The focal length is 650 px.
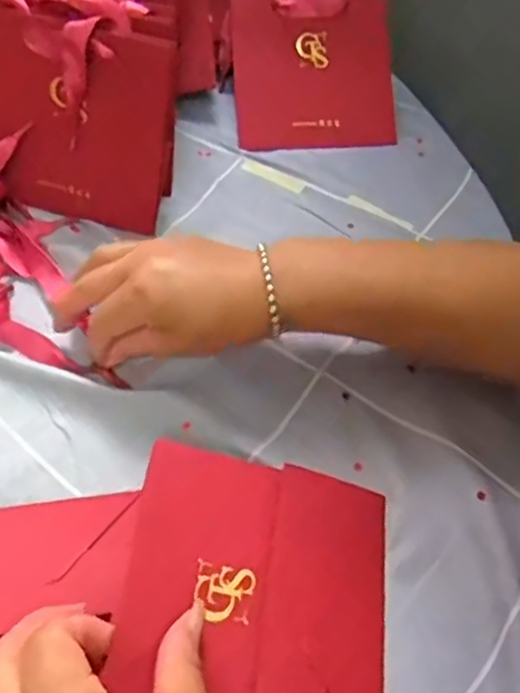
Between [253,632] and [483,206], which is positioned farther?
[483,206]

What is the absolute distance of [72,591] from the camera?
0.323 meters

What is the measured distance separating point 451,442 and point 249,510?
0.134 metres

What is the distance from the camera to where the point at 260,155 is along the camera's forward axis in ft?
1.780

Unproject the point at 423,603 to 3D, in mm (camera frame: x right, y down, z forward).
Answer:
(88, 138, 356)

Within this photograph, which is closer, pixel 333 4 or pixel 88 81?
pixel 88 81

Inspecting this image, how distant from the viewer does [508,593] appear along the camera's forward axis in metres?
0.351

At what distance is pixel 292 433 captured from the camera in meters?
0.404

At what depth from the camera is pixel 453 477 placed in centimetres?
38.5

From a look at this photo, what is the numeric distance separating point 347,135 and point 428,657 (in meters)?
0.415

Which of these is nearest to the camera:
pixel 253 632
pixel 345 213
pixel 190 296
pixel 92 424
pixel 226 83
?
pixel 253 632

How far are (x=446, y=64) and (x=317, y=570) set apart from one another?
1.583ft

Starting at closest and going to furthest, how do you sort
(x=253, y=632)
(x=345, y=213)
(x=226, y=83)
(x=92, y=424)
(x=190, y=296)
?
(x=253, y=632), (x=190, y=296), (x=92, y=424), (x=345, y=213), (x=226, y=83)

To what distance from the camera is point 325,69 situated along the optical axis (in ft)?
1.847

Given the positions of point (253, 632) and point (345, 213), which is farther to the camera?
point (345, 213)

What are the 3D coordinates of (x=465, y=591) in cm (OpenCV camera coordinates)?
(11.1, 13.2, 35.5)

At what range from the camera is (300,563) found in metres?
0.344

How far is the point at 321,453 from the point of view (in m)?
0.399

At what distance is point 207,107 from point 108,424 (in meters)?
0.326

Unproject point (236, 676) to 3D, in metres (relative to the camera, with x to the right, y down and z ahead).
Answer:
(-0.011, 0.153, 0.311)

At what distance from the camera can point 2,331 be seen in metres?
0.434

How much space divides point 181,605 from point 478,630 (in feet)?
0.511

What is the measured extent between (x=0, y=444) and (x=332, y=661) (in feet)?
0.738
